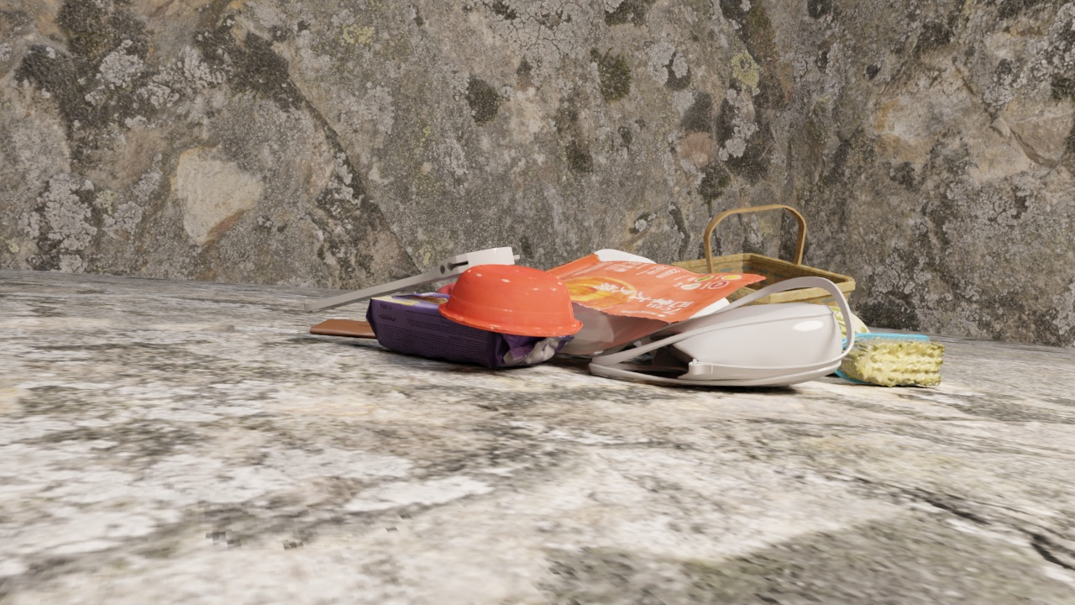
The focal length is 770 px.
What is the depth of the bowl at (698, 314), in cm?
89.4
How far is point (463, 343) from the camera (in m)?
0.747
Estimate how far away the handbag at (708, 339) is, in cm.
72.6
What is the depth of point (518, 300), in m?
0.668
